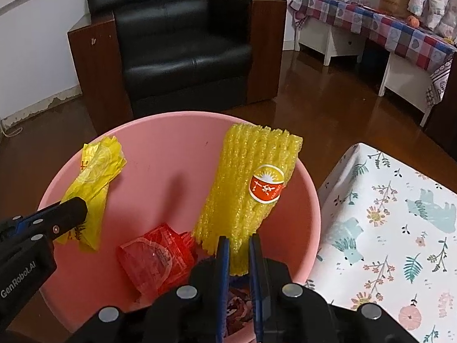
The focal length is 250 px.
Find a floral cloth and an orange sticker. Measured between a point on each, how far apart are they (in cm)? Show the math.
Floral cloth: pixel (403, 245), depth ≈ 18.4 cm
Orange sticker: pixel (266, 183), depth ≈ 11.5 cm
Difference in the image plane ≈ 14.3 cm
Depth difference = 18.4 - 11.5 = 6.9 cm
Straight-line distance = √(difference in the image plane² + depth difference²) = √(14.3² + 6.9²) = 15.9 cm
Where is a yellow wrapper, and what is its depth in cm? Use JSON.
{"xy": [257, 157], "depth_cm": 12.2}
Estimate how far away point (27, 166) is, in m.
0.94
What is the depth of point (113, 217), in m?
0.26
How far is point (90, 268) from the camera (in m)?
0.21
